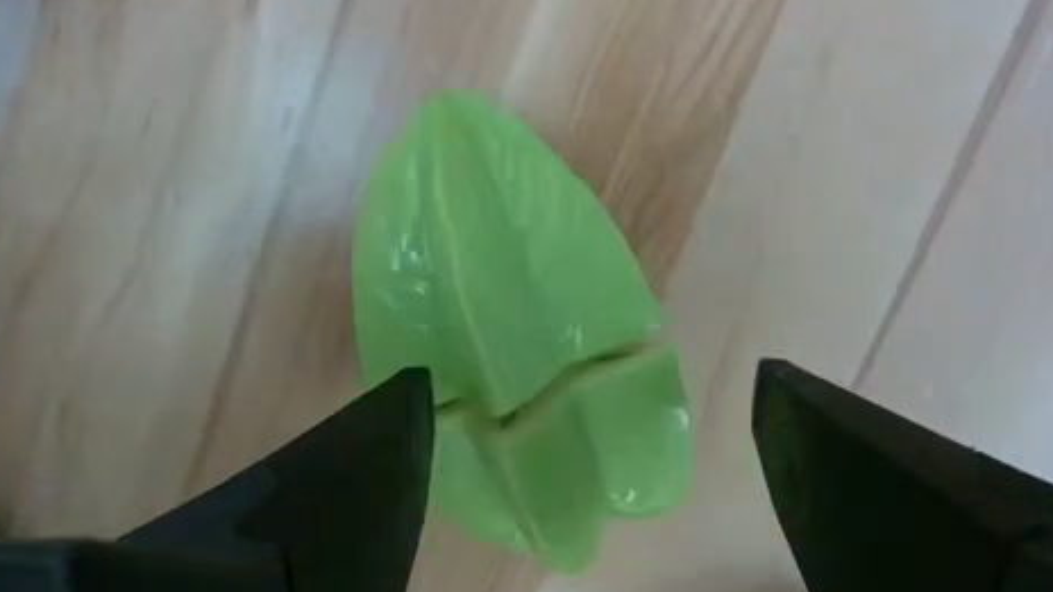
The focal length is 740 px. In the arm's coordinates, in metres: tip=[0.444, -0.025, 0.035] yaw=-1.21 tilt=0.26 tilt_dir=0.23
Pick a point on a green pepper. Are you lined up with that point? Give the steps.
Green pepper: at (514, 334)
Where the gripper would land: (587, 390)
Gap right in the image ≈ -0.011 m
Gap up in the image ≈ 0.008 m
Image right, in the arm's axes = (cos(yaw), sin(yaw)) = (cos(-1.21), sin(-1.21)) = (0.353, -0.936)
Image up, in the arm's axes = (-sin(yaw), cos(yaw)) = (0.936, 0.353)
Move = gap right * image right + gap up * image up = -0.011 * (0.353, -0.936) + 0.008 * (0.936, 0.353) = (0.004, 0.013) m
Target = tip + move = (0.444, -0.025) + (0.004, 0.013) = (0.448, -0.012) m
Length of the move = sqrt(0.004^2 + 0.013^2) = 0.014 m
Lined up (within 0.02 m)? 0.014 < 0.02, so yes
